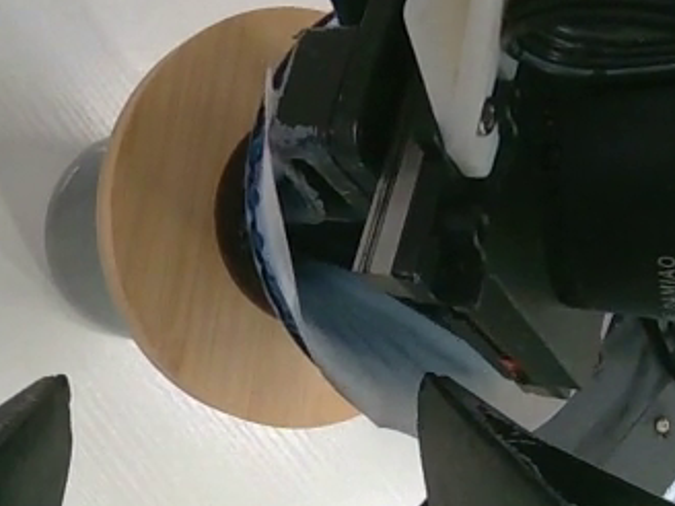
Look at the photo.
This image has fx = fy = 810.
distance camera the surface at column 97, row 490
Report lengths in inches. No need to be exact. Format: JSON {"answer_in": 13}
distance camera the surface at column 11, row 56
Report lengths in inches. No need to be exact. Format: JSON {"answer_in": 13}
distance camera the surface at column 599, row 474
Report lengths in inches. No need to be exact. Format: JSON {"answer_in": 4}
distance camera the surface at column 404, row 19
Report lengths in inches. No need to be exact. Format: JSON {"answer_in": 5}
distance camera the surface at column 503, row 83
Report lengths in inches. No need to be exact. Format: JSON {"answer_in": 5}
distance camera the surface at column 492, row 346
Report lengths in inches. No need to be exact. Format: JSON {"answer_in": 6}
